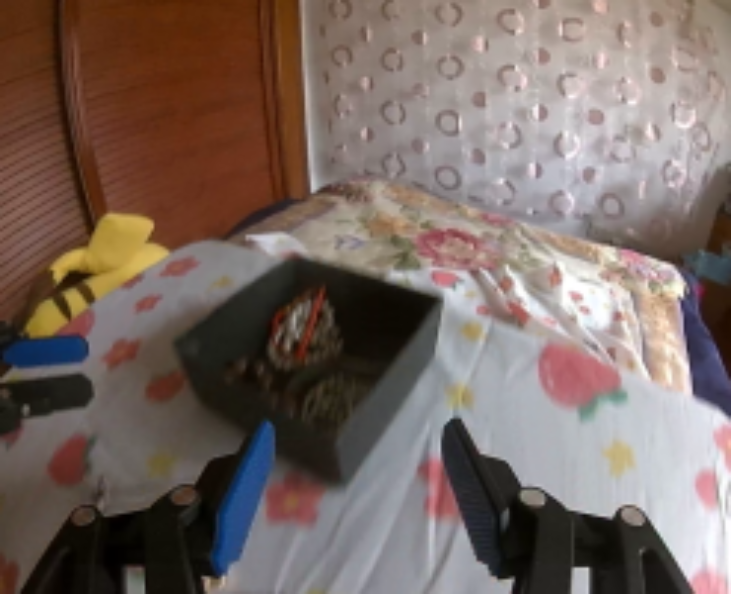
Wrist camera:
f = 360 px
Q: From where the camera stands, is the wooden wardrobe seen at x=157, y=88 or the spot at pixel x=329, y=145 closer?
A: wooden wardrobe seen at x=157, y=88
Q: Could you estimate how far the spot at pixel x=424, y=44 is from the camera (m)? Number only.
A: 1.55
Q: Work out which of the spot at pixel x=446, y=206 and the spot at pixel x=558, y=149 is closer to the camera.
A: spot at pixel x=446, y=206
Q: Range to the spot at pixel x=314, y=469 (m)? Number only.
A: 0.18
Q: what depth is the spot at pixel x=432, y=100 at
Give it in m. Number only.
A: 1.72
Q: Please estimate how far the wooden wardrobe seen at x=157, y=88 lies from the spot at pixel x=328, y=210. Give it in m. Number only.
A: 0.67
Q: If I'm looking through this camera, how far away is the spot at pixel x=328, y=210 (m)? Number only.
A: 1.15
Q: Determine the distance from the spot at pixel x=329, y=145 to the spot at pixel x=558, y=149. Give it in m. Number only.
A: 1.35
